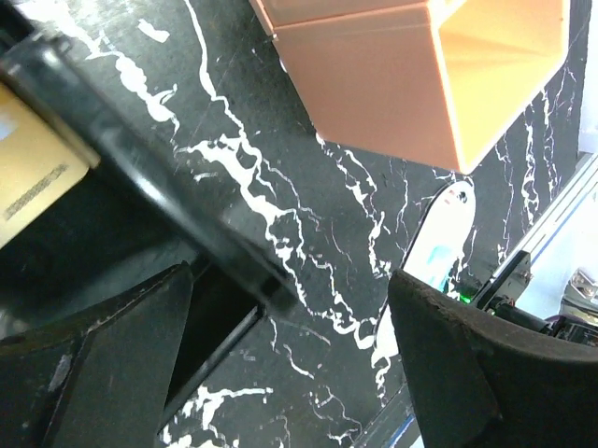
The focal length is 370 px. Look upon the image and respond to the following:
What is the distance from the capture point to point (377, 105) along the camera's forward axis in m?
0.154

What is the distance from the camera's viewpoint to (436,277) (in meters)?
0.343

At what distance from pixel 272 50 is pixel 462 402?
16.3cm

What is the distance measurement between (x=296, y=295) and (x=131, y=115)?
5.76 inches

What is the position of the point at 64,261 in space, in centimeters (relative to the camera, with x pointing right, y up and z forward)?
(-9.5, -1.5, 15.0)

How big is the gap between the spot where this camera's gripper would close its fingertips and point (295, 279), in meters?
0.088

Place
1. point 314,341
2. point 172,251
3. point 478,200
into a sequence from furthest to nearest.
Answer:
point 478,200, point 314,341, point 172,251

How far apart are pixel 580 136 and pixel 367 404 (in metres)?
0.421

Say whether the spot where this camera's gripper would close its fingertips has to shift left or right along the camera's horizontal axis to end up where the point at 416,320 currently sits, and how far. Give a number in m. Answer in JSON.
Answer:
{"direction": "right", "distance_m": 0.041}

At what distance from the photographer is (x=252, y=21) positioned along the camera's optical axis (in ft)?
0.541

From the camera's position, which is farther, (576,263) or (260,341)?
(576,263)

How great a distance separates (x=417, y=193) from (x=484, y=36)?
12.6cm

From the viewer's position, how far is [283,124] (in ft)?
0.631

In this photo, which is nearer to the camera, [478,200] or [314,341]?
[314,341]

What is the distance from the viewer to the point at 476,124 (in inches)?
6.13

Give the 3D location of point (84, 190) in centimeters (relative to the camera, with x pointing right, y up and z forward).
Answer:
(-8.4, 1.4, 14.6)

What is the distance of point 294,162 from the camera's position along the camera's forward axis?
0.672ft

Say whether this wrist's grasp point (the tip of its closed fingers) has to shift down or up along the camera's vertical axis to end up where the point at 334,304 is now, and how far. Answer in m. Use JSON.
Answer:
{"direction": "down", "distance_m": 0.038}

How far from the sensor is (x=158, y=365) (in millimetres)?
115

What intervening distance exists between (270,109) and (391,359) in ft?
0.880

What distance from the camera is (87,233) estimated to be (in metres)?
0.152

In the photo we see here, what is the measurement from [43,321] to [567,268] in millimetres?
733

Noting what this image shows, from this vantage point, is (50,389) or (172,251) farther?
(172,251)

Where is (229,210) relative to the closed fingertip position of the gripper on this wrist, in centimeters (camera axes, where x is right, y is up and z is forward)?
(-3.1, 2.7, 4.1)

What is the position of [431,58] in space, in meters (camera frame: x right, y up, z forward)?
(0.045, 0.054, 0.116)

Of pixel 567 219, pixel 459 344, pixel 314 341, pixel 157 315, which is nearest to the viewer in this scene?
pixel 459 344

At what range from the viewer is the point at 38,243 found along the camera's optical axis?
14.2 centimetres
